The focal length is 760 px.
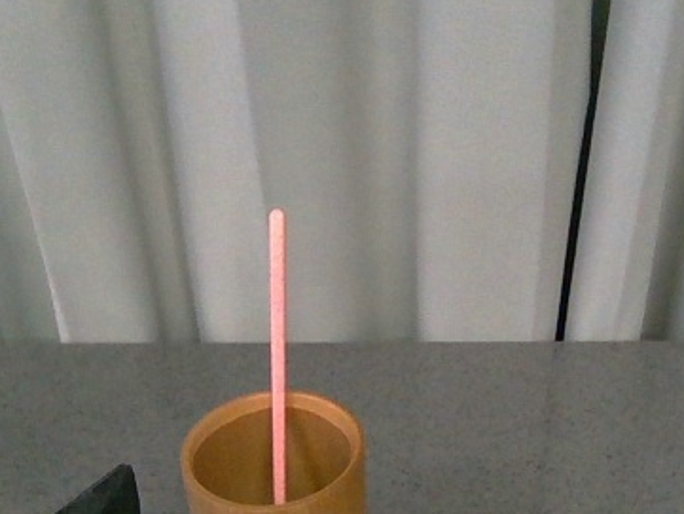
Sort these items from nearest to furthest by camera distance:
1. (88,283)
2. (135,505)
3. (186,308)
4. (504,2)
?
(135,505) → (504,2) → (88,283) → (186,308)

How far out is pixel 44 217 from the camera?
1.991ft

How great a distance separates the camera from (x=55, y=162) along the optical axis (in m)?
0.586

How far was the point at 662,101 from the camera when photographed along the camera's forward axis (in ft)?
1.795

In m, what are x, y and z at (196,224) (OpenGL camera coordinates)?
(-0.118, 0.025, -0.623)

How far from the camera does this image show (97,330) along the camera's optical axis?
0.661 meters

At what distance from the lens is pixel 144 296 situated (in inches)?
25.92

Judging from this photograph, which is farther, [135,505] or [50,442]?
[50,442]

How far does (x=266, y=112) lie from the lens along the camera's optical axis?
0.554m

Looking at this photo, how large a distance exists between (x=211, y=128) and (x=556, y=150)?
0.846 ft

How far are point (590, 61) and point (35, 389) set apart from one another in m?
0.495

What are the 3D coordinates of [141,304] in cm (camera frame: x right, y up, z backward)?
(-17.3, -4.2, -65.8)

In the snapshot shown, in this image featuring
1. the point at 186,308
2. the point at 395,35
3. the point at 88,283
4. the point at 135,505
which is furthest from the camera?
the point at 186,308

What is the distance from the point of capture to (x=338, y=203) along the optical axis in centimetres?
61.3

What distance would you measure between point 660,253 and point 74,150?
48.2 cm

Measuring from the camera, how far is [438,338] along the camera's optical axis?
2.145 feet

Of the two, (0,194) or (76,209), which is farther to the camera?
(0,194)

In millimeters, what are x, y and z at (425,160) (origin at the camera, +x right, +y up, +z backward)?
(64, 73, -579)

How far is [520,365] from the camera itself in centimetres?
60.6

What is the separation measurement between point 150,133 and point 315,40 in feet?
0.530

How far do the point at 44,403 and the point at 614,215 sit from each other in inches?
18.45
